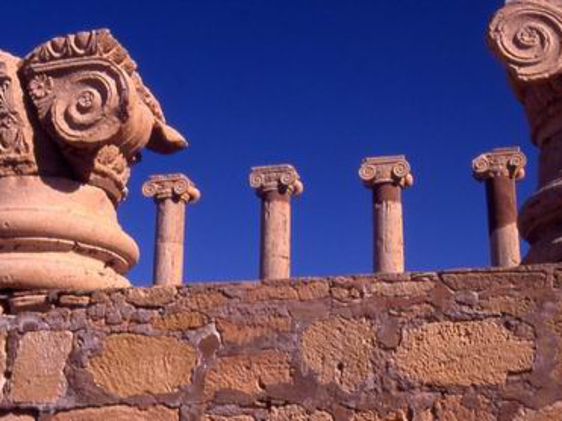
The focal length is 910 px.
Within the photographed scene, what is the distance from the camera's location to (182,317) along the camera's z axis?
4146 mm

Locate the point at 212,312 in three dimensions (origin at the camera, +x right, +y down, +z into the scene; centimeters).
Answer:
(-31, 46, 411)

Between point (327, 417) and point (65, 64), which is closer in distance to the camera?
point (327, 417)

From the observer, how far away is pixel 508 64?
4312 mm

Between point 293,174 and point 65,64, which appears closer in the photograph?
point 65,64

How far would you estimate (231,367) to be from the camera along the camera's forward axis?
3.99m

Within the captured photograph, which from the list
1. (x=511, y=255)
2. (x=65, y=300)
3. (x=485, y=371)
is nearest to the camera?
(x=485, y=371)

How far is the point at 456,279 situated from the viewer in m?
3.87

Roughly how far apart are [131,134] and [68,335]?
1.15 meters

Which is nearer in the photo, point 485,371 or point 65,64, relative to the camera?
point 485,371

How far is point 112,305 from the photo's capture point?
4.27m

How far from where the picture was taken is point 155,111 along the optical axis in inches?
207

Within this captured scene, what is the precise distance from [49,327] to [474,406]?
2006 millimetres

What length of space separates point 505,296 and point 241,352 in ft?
3.84

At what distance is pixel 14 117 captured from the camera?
4818 mm

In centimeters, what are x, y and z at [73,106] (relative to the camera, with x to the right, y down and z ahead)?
(-106, -53, 475)

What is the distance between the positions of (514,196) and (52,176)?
40.4ft

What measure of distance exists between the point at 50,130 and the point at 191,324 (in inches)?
54.8

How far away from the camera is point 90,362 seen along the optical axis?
4.19m

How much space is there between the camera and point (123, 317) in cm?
423

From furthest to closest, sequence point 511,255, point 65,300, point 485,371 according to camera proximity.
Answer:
point 511,255 → point 65,300 → point 485,371

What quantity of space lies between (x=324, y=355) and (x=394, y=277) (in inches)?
17.8

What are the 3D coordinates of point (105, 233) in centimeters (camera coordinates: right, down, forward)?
(-91, 12, 477)
